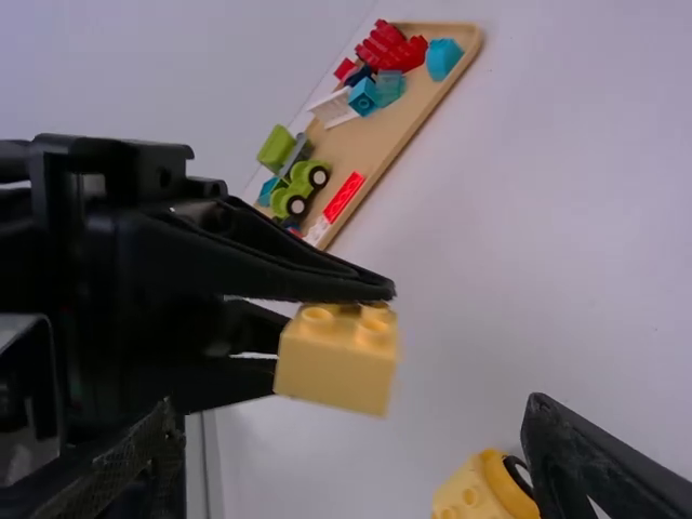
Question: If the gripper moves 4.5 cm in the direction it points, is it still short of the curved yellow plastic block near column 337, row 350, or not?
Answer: No

